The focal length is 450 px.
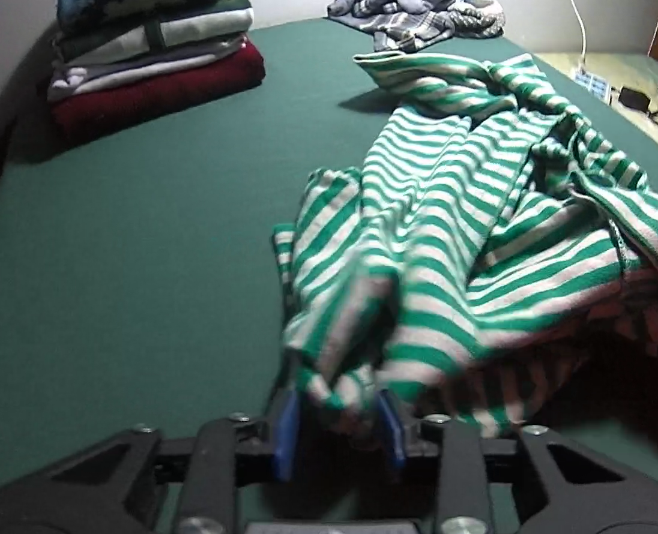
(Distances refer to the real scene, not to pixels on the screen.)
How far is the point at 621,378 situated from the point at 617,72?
1.05 m

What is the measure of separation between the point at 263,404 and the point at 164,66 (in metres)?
0.39

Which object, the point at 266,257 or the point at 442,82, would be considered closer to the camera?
the point at 266,257

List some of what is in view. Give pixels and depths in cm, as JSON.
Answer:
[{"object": "green table", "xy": [129, 228], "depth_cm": 35.1}]

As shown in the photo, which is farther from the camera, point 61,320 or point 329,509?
point 61,320

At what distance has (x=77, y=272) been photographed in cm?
32.0

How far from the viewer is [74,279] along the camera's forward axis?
1.038 ft

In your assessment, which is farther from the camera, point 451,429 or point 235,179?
point 235,179

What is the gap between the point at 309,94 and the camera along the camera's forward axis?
493 millimetres

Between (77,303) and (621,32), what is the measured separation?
1465 millimetres

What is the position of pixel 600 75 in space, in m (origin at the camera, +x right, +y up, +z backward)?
(0.662, 0.482, -0.882)

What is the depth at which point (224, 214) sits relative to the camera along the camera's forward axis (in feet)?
1.17

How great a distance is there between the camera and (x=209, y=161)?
40.8 cm

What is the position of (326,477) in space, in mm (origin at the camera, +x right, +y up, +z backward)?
(-1, -110, -217)

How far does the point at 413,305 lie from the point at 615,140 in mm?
430

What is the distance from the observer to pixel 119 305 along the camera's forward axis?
298mm

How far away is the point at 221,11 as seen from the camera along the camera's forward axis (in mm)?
436

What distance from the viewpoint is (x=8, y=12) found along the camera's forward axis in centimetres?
45.0
